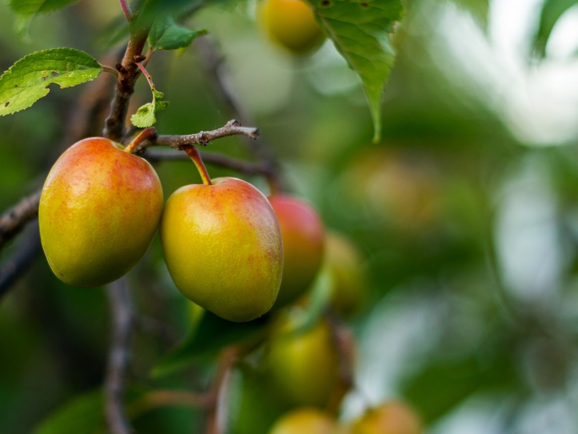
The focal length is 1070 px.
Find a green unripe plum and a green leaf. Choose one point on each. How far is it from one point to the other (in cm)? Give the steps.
Green unripe plum: at (98, 213), depth ≈ 30.2 cm
Green leaf: at (37, 79), depth ≈ 30.5 cm
Offset across the image ≈ 4.2 cm
Depth offset = 30.5 - 30.2 = 0.3 cm
Total distance = sqrt(offset across the image^2 + depth offset^2) = sqrt(4.2^2 + 0.3^2) = 4.2 cm
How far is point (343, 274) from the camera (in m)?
0.502
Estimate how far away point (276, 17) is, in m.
0.518
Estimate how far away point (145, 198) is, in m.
0.309
